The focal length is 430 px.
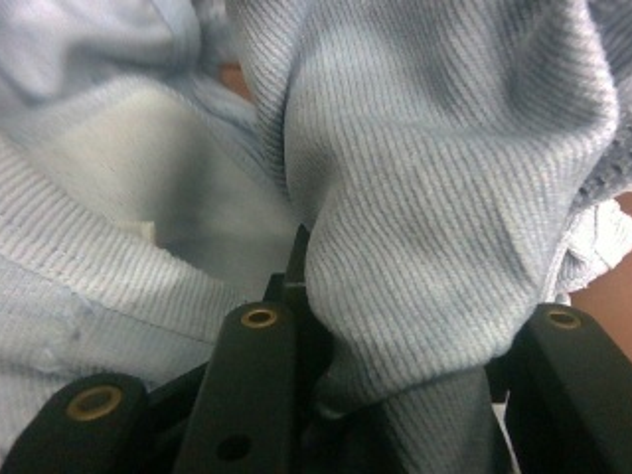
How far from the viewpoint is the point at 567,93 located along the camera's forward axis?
0.062 meters

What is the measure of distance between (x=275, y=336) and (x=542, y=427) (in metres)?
0.044

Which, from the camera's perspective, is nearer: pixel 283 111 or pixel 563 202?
pixel 563 202

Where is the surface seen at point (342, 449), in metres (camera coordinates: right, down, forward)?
(0.005, 0.039, 0.078)

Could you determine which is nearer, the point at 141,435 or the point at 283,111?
the point at 141,435

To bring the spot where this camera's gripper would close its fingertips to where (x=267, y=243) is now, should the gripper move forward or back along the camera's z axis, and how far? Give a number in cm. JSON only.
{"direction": "forward", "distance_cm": 2.1}

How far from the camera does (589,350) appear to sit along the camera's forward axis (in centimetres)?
6.5

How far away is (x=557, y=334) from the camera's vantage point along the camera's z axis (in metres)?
0.069

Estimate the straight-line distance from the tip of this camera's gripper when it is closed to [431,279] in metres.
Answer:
0.045

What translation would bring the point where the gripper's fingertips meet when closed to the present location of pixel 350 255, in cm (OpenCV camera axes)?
(-1.2, -0.5, -4.1)

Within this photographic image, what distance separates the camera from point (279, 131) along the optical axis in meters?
0.091

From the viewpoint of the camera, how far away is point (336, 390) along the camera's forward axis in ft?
0.244

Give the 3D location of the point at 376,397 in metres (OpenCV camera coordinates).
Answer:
(0.010, 0.027, 0.070)

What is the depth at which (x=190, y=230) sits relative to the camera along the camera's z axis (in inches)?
5.16

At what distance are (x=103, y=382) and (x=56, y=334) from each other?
0.123 ft

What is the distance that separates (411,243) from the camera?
6.9 cm

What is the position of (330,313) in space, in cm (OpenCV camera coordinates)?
(0.3, 1.3, 7.2)

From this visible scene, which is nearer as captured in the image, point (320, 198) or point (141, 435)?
point (141, 435)

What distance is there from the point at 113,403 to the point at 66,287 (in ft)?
0.145

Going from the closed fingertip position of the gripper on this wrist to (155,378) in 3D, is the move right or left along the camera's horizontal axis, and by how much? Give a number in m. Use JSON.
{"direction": "left", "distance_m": 0.052}

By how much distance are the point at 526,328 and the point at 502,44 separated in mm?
48

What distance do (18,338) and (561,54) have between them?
0.114 meters

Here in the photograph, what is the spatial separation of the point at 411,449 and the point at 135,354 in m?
0.061

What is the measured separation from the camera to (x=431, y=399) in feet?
0.224

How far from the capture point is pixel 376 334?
69mm
